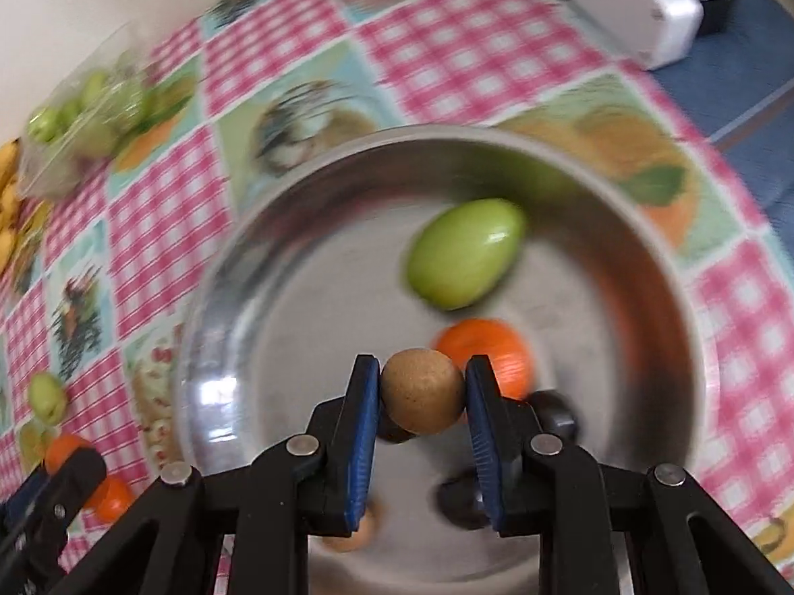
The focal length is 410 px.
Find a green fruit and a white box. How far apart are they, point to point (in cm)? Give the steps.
Green fruit: pixel (466, 250), depth ≈ 15.9 cm
White box: pixel (649, 13), depth ≈ 16.6 cm
Gap across the image ≈ 16.6 cm
Depth gap = 16.6 − 15.9 = 0.7 cm
Total distance = √(gap across the image² + depth gap²) = √(16.6² + 0.7²) = 16.6 cm
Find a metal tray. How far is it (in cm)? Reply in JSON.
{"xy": [305, 289], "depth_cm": 20.3}
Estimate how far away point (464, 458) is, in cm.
16.3
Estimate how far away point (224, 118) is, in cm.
26.3
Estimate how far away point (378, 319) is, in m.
0.192
